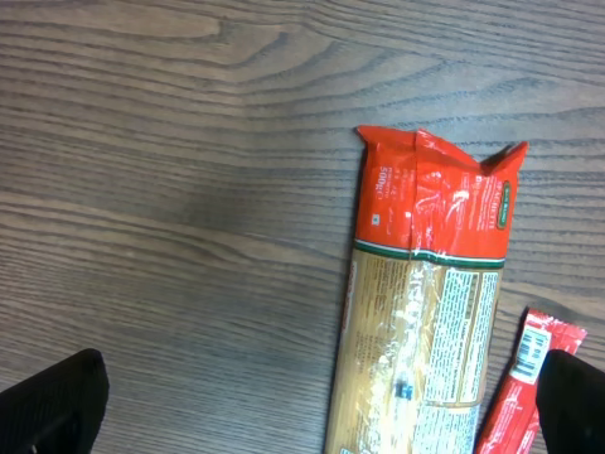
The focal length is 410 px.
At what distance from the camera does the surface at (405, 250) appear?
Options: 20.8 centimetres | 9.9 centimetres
20.8 centimetres
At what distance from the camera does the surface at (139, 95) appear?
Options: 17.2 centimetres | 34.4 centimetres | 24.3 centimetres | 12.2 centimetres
24.3 centimetres
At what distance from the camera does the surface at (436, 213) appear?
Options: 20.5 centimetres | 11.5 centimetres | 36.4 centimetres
20.5 centimetres
